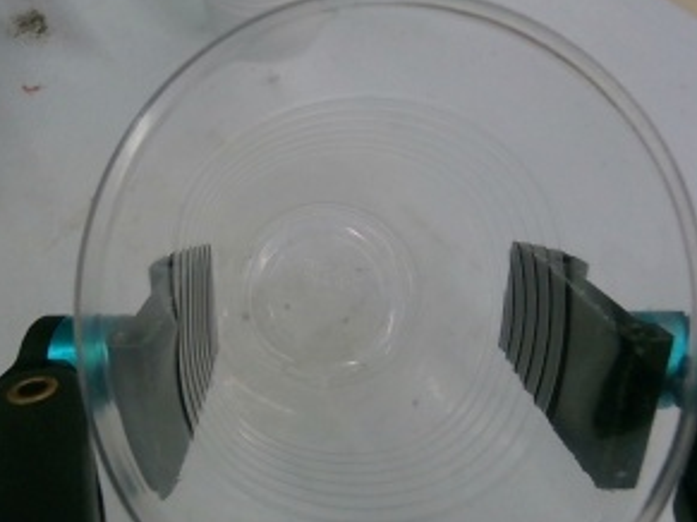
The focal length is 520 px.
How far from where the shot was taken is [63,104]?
277mm

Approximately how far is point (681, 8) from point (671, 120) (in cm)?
10.0

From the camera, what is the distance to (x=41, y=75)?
0.286 metres

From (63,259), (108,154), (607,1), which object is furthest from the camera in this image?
(607,1)

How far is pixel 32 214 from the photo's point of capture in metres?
0.245

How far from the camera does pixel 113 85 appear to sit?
11.27 inches

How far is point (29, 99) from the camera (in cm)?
27.7

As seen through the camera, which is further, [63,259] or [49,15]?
[49,15]

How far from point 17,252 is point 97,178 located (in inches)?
2.07

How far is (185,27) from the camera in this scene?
310 millimetres

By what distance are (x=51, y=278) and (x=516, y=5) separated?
0.316 meters

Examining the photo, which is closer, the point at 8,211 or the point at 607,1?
the point at 8,211

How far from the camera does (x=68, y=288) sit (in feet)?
0.757

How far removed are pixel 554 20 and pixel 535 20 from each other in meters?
0.014

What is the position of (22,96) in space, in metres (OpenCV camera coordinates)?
(-0.184, -0.093, 0.278)

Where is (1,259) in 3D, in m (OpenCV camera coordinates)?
(-0.165, -0.001, 0.234)

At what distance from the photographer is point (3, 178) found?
0.253 m

